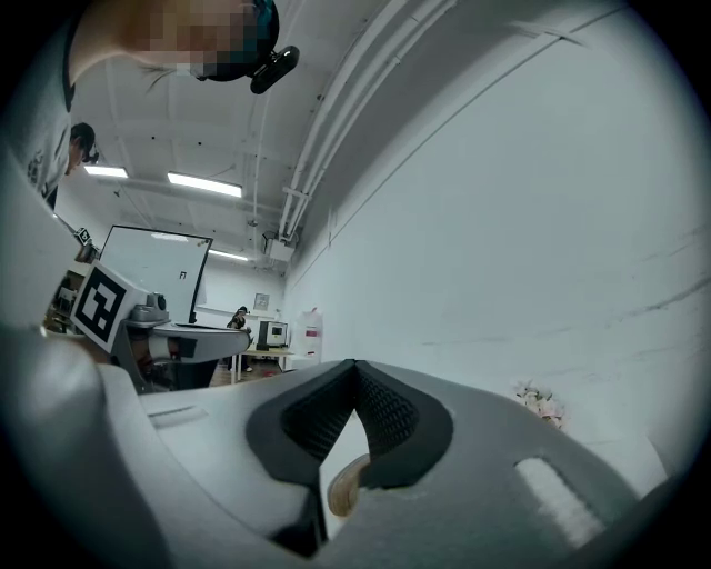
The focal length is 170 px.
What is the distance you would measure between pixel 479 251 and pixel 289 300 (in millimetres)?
4067

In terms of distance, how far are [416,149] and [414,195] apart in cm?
33.6

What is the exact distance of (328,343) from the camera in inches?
57.71

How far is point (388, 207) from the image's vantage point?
39.87 inches

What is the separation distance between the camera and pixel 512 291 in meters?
0.390

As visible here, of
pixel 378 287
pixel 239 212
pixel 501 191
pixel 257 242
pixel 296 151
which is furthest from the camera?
pixel 257 242

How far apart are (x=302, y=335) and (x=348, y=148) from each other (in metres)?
2.405

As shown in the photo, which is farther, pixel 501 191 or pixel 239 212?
pixel 239 212

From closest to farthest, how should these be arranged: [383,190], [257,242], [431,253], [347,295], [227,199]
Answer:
1. [431,253]
2. [383,190]
3. [347,295]
4. [227,199]
5. [257,242]

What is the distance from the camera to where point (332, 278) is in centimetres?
163.1

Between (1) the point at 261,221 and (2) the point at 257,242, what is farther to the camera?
(2) the point at 257,242

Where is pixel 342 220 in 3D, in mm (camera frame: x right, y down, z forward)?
(-142, -624, 1649)

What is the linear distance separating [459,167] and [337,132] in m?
1.152

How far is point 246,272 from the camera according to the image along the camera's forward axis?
485.9 cm

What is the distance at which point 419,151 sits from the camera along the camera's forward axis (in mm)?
806

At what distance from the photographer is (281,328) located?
9.708ft

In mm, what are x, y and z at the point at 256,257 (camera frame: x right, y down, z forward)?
(-2917, -716, 4440)

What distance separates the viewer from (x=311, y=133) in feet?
3.766

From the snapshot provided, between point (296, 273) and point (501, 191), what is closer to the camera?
point (501, 191)

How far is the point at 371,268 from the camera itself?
42.20 inches

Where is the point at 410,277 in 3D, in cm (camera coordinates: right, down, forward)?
(25.2, -2.2, 76.7)

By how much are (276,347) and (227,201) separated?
3049 mm

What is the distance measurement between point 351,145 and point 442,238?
2.104 m
